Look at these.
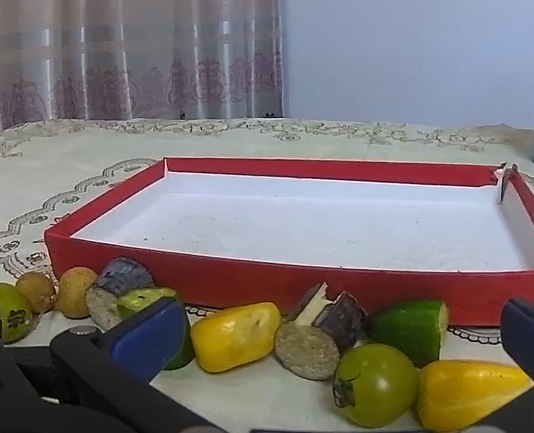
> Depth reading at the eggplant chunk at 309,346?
21.0 cm
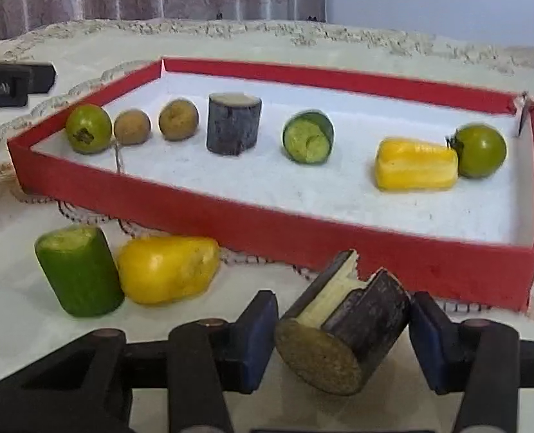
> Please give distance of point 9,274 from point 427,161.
23.9 cm
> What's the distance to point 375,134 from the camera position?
33.2 cm
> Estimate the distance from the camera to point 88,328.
19.7 cm
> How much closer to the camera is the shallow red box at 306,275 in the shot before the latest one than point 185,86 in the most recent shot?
17.9 cm
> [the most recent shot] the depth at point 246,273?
22.3 cm
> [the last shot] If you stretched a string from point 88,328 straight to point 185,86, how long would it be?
27.6 cm
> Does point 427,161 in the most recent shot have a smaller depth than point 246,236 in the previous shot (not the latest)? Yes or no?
yes
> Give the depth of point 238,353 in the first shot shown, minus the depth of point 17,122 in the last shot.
-19.2 cm
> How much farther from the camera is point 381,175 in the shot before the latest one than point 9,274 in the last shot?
18.0 cm
